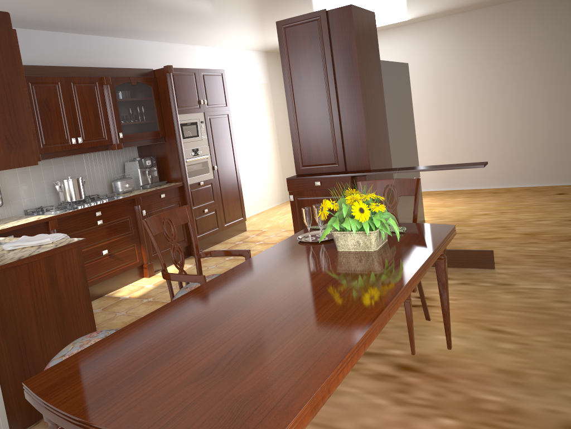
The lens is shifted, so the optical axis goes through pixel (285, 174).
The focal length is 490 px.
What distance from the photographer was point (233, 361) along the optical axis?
1.19 metres

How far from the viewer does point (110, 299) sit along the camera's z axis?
4232 millimetres

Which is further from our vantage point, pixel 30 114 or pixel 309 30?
pixel 309 30

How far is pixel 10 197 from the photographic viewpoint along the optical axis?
14.0 ft

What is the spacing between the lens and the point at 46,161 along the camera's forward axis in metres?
4.56

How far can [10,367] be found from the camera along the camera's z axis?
2.37 m

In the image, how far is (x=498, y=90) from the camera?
22.0ft

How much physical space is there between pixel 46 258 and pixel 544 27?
6.35 metres

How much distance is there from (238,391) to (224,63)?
20.8 ft

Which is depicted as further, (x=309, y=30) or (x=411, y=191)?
(x=309, y=30)

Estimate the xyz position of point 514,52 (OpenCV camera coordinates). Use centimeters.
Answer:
(304, -162, 653)

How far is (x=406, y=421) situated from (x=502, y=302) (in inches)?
54.2

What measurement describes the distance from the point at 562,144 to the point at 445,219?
2.25 metres

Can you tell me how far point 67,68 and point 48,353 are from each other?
265 cm

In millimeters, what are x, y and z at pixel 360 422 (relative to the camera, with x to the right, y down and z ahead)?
(322, 1062, 2118)

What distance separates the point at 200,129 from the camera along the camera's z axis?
5585mm

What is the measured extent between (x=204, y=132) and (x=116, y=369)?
4542mm

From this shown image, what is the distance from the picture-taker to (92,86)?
4.50 meters

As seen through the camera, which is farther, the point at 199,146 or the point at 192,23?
the point at 199,146

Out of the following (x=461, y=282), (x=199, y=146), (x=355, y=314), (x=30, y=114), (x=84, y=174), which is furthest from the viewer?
(x=199, y=146)

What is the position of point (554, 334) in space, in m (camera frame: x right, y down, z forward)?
(1.44, 0.85, 2.64)

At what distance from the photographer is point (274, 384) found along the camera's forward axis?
1058mm

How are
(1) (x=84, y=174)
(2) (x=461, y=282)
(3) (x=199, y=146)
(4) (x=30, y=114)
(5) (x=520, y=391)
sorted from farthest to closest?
(3) (x=199, y=146), (1) (x=84, y=174), (2) (x=461, y=282), (4) (x=30, y=114), (5) (x=520, y=391)
